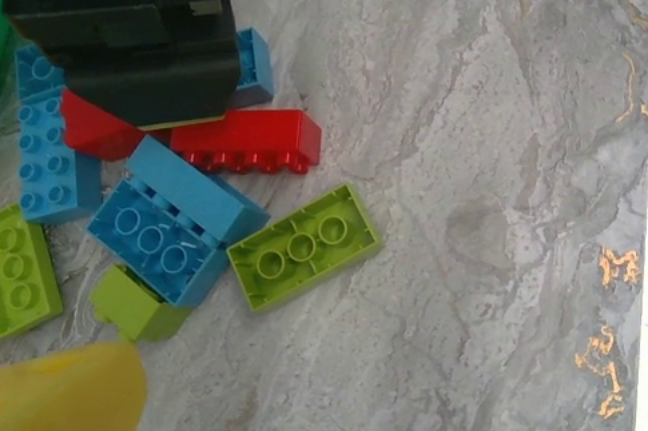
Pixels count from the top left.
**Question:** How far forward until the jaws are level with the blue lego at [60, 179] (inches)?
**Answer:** 6.6 in ahead.

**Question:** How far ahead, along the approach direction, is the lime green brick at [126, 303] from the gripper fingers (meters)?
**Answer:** 0.114 m from the fingertips.

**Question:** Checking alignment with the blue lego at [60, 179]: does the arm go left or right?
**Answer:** My answer: left.

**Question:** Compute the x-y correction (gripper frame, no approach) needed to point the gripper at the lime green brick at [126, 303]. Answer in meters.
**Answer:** It's 0.122 m to the left and 0.078 m down.

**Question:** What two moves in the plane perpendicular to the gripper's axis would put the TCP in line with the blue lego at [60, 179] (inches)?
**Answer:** To center the blue lego at [60, 179] on the tool axis, the gripper moves 6.8 in to the left and 1.7 in down.

